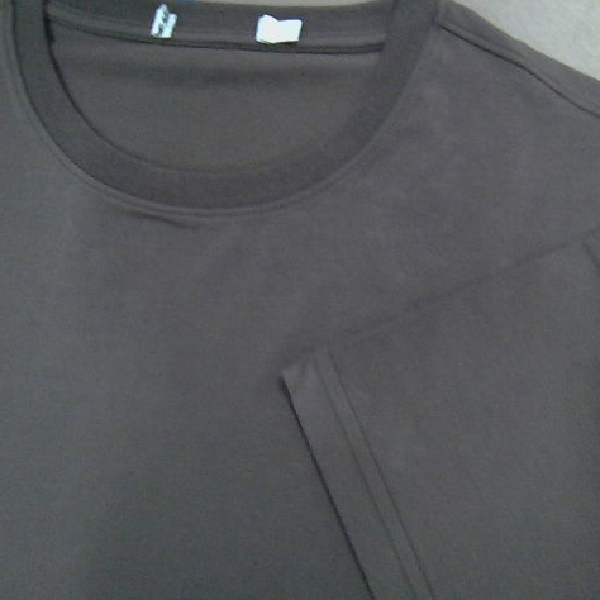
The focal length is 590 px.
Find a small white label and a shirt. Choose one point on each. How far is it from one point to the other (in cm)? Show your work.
Small white label: at (272, 31), depth ≈ 26.2 cm
Shirt: at (325, 312), depth ≈ 24.5 cm
Difference in the image plane ≈ 12.8 cm
Depth difference = 26.2 - 24.5 = 1.7 cm
Total distance = sqrt(difference in the image plane^2 + depth difference^2) = sqrt(12.8^2 + 1.7^2) = 12.9 cm
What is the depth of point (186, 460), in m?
0.242
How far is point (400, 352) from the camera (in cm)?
24.0
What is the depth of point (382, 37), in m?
0.258
